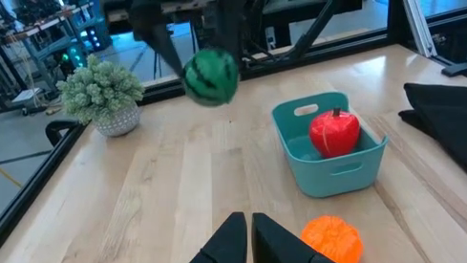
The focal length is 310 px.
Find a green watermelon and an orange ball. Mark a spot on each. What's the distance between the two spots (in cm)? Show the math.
Green watermelon: pixel (212, 68), depth ≈ 30.9 cm
Orange ball: pixel (329, 234), depth ≈ 26.3 cm
Difference across the image ≈ 18.7 cm
Depth difference = 30.9 − 26.3 = 4.6 cm
Distance = √(difference across the image² + depth difference²) = √(18.7² + 4.6²) = 19.3 cm
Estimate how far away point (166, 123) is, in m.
0.619
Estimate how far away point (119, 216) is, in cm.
41.5
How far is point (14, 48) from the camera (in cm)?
407.5
